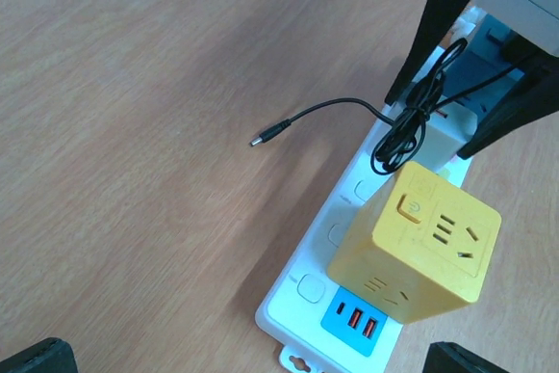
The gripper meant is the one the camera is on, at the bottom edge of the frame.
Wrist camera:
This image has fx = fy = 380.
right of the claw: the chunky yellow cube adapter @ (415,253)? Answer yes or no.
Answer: Yes.
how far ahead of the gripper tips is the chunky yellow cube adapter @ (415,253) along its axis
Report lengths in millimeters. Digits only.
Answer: 85
